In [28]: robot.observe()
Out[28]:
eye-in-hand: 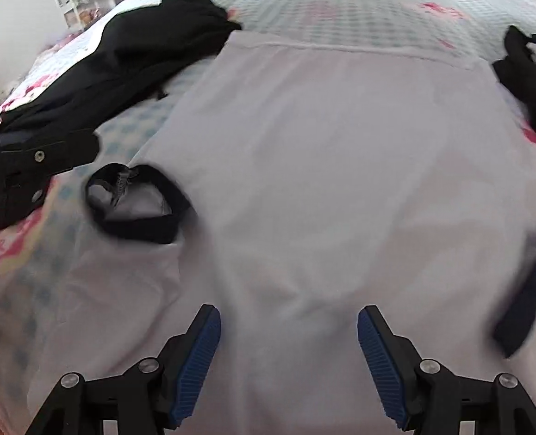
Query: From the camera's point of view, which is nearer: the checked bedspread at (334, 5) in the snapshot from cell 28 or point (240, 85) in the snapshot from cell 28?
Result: point (240, 85) in the snapshot from cell 28
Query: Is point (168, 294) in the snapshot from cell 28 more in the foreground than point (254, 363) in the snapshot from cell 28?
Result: no
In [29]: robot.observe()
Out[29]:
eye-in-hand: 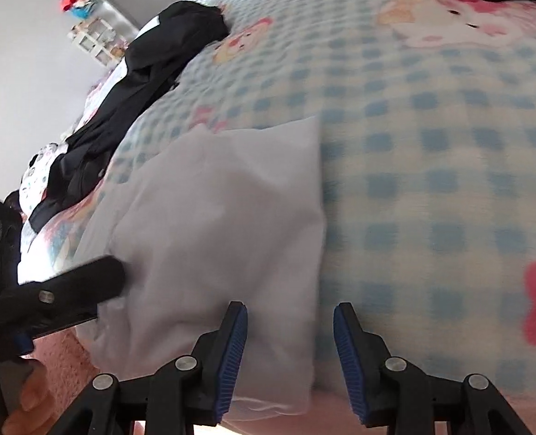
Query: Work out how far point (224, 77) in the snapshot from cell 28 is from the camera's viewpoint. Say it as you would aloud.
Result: twenty-eight centimetres
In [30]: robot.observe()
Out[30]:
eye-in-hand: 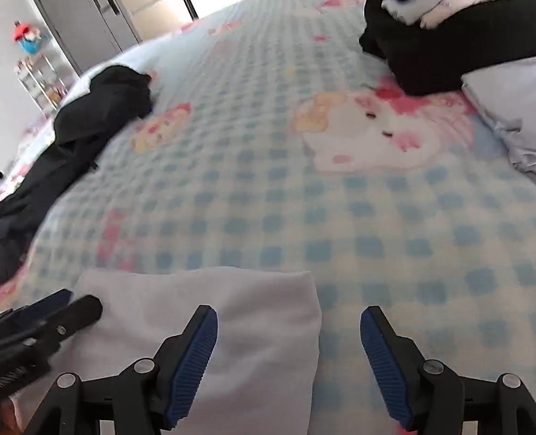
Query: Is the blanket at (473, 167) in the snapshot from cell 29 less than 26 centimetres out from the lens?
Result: yes
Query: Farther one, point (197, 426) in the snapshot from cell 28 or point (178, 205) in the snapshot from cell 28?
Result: point (178, 205) in the snapshot from cell 28
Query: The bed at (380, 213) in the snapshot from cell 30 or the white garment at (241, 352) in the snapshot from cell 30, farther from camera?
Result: the bed
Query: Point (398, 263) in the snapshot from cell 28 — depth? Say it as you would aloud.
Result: thirteen centimetres
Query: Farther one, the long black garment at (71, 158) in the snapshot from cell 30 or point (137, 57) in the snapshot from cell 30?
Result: point (137, 57) in the snapshot from cell 30
